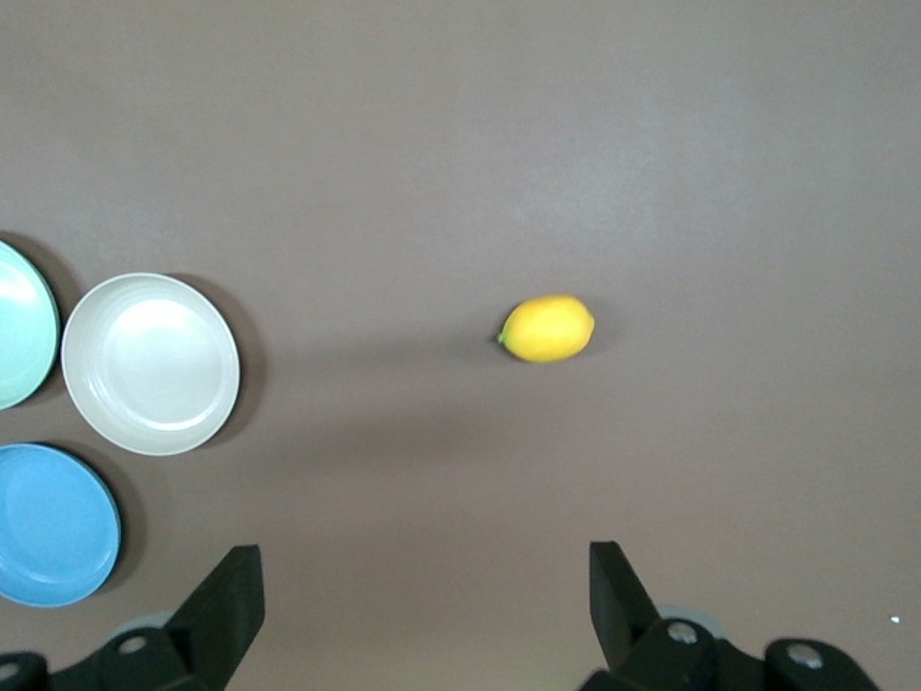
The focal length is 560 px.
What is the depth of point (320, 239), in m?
0.577
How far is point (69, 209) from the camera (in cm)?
59.6
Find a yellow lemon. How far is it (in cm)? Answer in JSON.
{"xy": [546, 327], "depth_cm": 52.0}
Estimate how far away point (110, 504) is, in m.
0.622
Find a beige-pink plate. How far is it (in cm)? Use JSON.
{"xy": [151, 363], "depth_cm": 60.6}
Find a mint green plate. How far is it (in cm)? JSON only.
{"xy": [19, 324], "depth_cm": 61.3}
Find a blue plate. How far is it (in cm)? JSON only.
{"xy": [52, 523], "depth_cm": 64.5}
